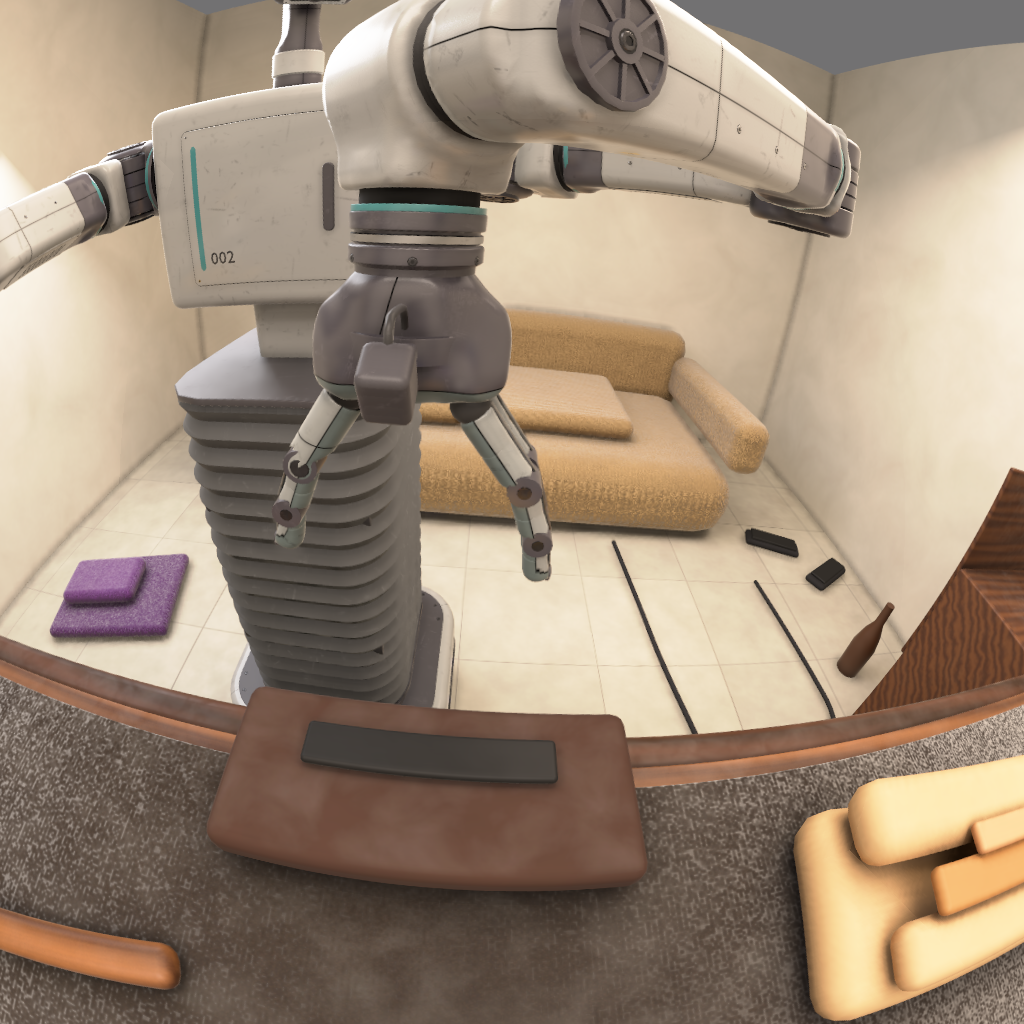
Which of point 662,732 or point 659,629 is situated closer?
point 662,732

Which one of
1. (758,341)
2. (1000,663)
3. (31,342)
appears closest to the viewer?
(1000,663)

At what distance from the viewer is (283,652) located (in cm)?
78.4

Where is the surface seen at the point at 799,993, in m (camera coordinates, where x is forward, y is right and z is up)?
(0.193, 0.205, -0.343)

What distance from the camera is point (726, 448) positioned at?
6.014 feet

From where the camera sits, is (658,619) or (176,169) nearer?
(176,169)

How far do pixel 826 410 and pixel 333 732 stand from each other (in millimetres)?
2592

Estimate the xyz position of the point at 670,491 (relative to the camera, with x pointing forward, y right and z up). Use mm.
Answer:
(1820, 597, 77)

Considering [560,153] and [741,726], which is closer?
[560,153]

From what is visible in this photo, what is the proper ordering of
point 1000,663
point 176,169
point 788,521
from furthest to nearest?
point 788,521
point 1000,663
point 176,169

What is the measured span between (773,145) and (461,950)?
1.610 feet

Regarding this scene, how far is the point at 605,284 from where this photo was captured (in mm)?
2374

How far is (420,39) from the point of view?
10.8 cm

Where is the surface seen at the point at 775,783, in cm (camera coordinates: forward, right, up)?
(35.3, 23.2, -23.9)

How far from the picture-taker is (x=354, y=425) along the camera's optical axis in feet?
1.875

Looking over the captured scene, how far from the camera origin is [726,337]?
251.9 cm

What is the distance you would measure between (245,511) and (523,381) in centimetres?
171.5

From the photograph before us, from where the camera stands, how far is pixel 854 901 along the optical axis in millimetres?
212

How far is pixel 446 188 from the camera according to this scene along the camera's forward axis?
0.161m

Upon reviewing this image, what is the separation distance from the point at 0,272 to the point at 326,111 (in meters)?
0.445

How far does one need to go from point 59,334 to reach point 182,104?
141.8 cm

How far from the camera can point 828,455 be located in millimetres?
2129

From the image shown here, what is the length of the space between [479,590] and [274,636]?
895mm
